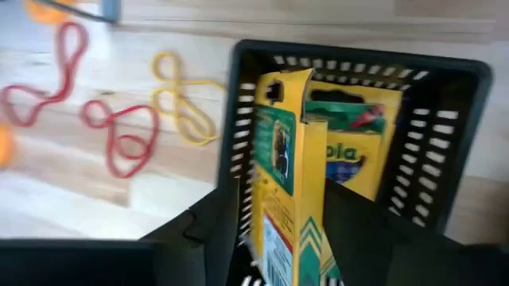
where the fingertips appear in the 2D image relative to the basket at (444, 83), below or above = below
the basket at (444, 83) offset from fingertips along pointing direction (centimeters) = 3.0
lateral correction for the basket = right
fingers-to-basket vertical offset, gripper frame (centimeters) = up 4.0
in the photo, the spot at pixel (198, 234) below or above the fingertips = below
